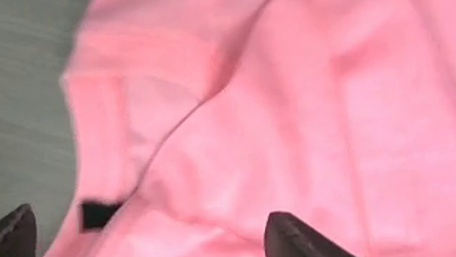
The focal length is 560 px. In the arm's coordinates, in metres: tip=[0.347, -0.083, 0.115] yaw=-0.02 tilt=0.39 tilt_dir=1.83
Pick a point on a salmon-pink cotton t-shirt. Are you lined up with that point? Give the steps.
Salmon-pink cotton t-shirt: pixel (352, 26)
Where the gripper would land: (183, 81)
Offset right in the picture ≈ 0.065 m
Offset up in the picture ≈ 0.026 m
Picture right, in the arm's axes = (cos(yaw), sin(yaw)) = (cos(-0.02), sin(-0.02)) = (1.000, -0.020)
Picture up, in the arm's axes = (-sin(yaw), cos(yaw)) = (0.020, 1.000)
Move = offset right · picture right + offset up · picture up = 0.065 · (1.000, -0.020) + 0.026 · (0.020, 1.000) = (0.066, 0.025) m
Target = tip + move = (0.347, -0.083) + (0.066, 0.025) = (0.413, -0.058) m
Distance to move = √(0.066² + 0.025²) = 0.071 m
Lined up (within 0.02 m)? 0.071 ≥ 0.02, so no
